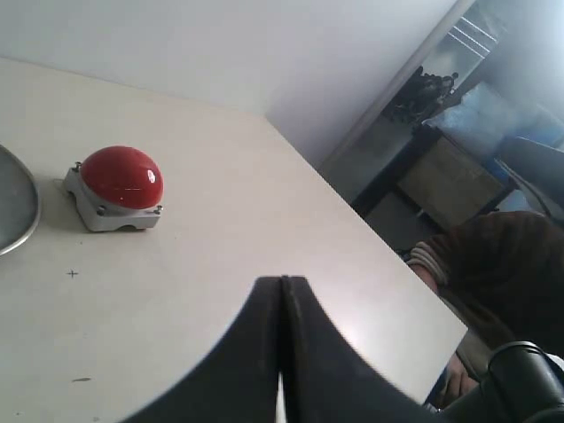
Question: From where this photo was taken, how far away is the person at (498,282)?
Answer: The z-distance from the camera to the person at (498,282) is 117.8 cm.

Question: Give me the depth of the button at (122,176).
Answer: The depth of the button at (122,176) is 46.4 cm.

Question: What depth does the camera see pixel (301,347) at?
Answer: Pixel (301,347) is at a depth of 8.3 cm.

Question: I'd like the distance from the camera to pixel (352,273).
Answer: Pixel (352,273) appears at a camera distance of 78.1 cm.

